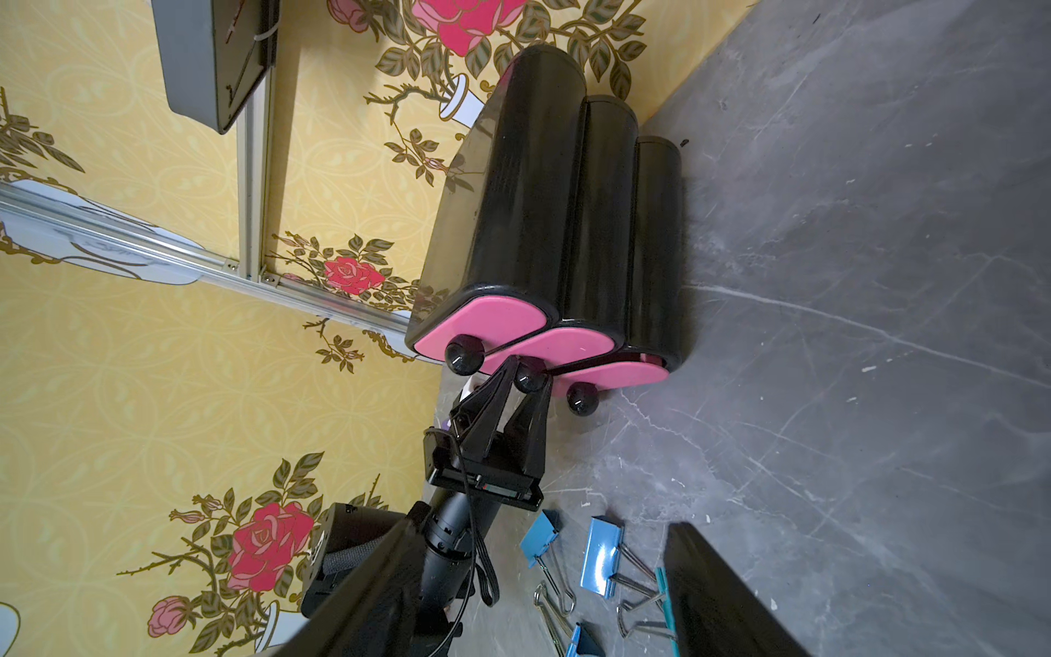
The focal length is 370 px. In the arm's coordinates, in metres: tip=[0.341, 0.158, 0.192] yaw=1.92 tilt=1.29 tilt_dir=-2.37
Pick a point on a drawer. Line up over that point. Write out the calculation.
Drawer: at (523, 199)
Where the gripper would land: (851, 573)
Gap right in the picture ≈ -0.041 m
Gap up in the picture ≈ 0.186 m
Picture right, in the arm's axes = (cos(yaw), sin(yaw)) = (cos(1.92), sin(1.92)) = (-0.342, 0.940)
Picture up, in the arm's axes = (-sin(yaw), cos(yaw)) = (-0.940, -0.342)
Move = gap right * picture right + gap up * picture up = -0.041 * (-0.342, 0.940) + 0.186 * (-0.940, -0.342) = (-0.161, -0.102) m
Target = tip + move = (0.341, 0.158) + (-0.161, -0.102) = (0.180, 0.056) m
Distance to move = sqrt((-0.161)^2 + (-0.102)^2) = 0.191 m
Already lined up (within 0.02 m)? 0.191 >= 0.02, so no
